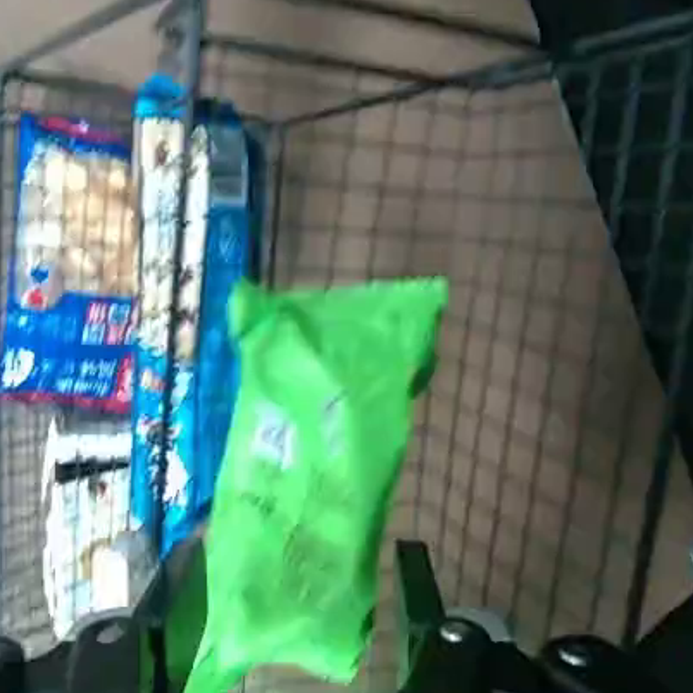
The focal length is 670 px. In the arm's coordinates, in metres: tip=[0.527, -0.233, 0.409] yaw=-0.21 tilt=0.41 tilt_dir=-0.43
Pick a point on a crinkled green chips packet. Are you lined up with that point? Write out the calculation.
Crinkled green chips packet: pixel (340, 357)
Spot straight below the gripper: (242, 477)
Offset right in the image ≈ 0.030 m
Offset up in the image ≈ 0.037 m
Image right, in the arm's axes = (cos(yaw), sin(yaw)) = (cos(-0.21), sin(-0.21)) = (0.978, -0.208)
Image up, in the arm's axes = (-sin(yaw), cos(yaw)) = (0.208, 0.978)
Move = offset right × image right + offset up × image up = 0.030 × (0.978, -0.208) + 0.037 × (0.208, 0.978) = (0.037, 0.030) m
Target = tip + move = (0.527, -0.233) + (0.037, 0.030) = (0.564, -0.203) m
Distance to move = √(0.037² + 0.030²) = 0.048 m
Lined up (within 0.02 m)? 0.048 ≥ 0.02, so no
